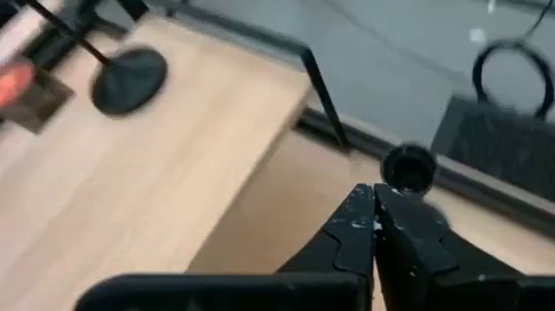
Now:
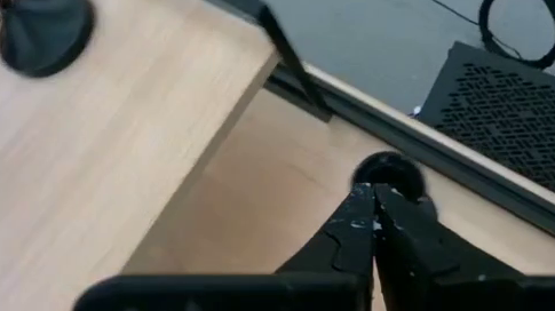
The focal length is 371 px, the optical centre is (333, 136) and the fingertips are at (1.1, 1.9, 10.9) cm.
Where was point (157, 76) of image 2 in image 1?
[217, 110]
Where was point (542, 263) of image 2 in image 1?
[546, 264]
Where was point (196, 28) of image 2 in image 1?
[248, 73]
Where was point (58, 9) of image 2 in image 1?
[141, 66]
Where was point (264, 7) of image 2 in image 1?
[307, 50]
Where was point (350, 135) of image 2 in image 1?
[367, 165]
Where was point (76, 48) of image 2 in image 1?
[149, 94]
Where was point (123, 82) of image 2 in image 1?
[187, 118]
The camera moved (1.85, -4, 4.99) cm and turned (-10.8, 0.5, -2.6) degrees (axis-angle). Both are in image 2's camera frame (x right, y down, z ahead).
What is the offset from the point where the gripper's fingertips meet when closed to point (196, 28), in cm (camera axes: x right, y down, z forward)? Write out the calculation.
Match in image 1: (248, 73)
Lens distortion: small
Without the rotation = (248, 73) rotated by (10.8, -0.5, 2.6) degrees = (245, -7)
Shift in x = 245 - 196 = 49 px
Pixels from centre = 245 - 333 = -88 px
Depth = (focal length * move right - pixels from centre * move ahead) / shift = (371 * 1.85 - (-88) * 4.99) / 49 = (686.35 - (-439.12)) / 49 = 1125.47 / 49 = 23.0 cm
Right of the camera = (x - centre x) * depth / focal length = (196 - 333) * 23.0 / 371 = -8.5 cm
Down from the camera = (y - centre y) * depth / focal length = (28 - 136) * 23.0 / 371 = -6.7 cm
From the fingertips = (right, down, depth) - fingertips = (-8.5, -6.7, 23.0) - (1.1, 1.9, 10.9) = (-9.6, -8.6, 12.1) cm
Is that point where the fingertips would close? no
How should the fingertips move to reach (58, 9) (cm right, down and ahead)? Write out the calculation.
Match in image 1: (141, 66)
Lens distortion: small
Without the rotation = (141, 66) rotated by (10.8, -0.5, 2.6) degrees = (131, -20)
Shift in x = 131 - 58 = 73 px
Pixels from centre = 131 - 333 = -202 px
Depth = (focal length * move right - pixels from centre * move ahead) / shift = (371 * 1.85 - (-202) * 4.99) / 73 = (686.35 - (-1007.98)) / 73 = 1694.33 / 73 = 23.2 cm
Right of the camera ≈ -17.4 cm
Down from the camera ≈ -8.1 cm
From the fingertips = (right, down, depth) - fingertips = (-17.4, -8.1, 23.2) - (1.1, 1.9, 10.9) = (-18.5, -10.0, 12.3) cm
Is that point where the fingertips would close? no
